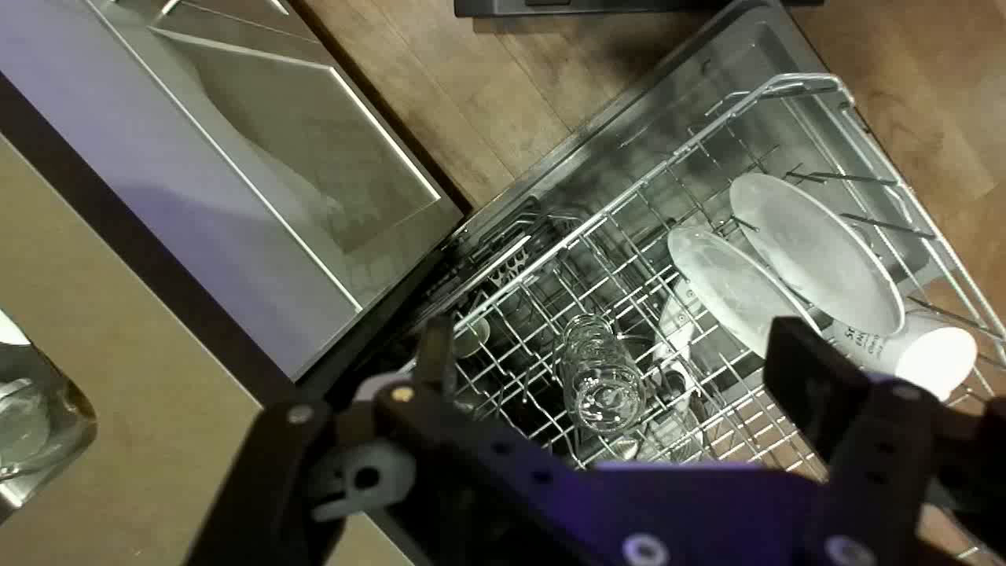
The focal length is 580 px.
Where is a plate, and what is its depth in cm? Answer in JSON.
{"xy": [808, 244], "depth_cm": 53.0}
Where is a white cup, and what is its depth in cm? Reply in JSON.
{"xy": [927, 354], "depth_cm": 54.3}
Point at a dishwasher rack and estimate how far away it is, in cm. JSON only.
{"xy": [602, 272], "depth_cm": 67.6}
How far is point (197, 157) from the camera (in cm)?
50.3
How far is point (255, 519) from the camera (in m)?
0.082
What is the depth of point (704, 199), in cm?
64.2
